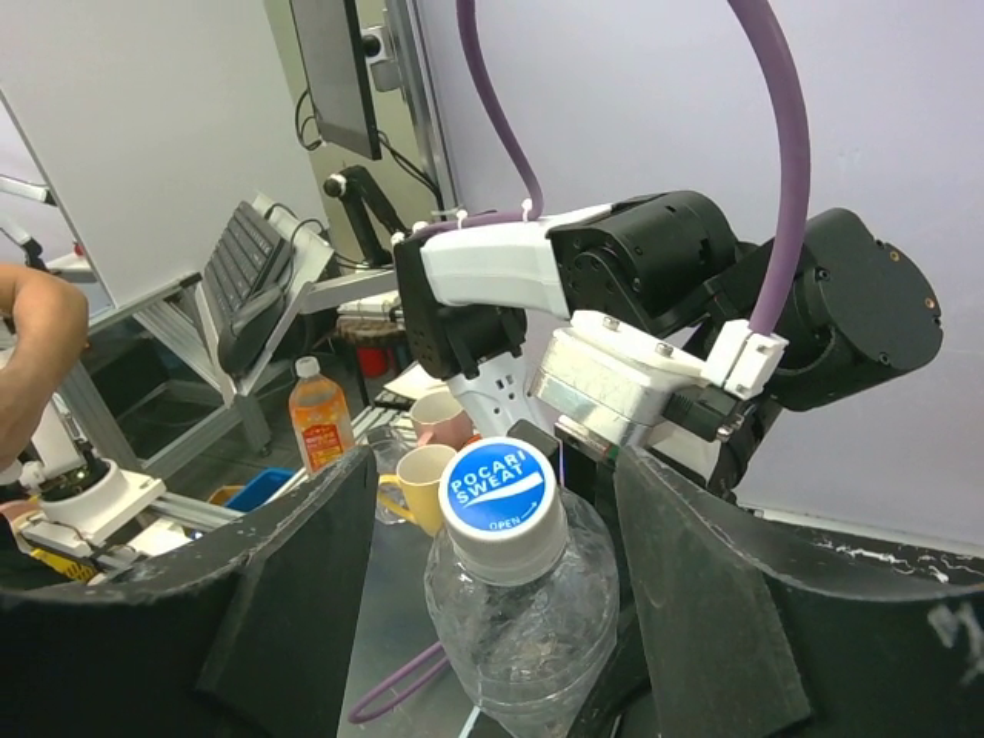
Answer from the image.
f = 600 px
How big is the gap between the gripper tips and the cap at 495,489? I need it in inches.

About 0.4 in.

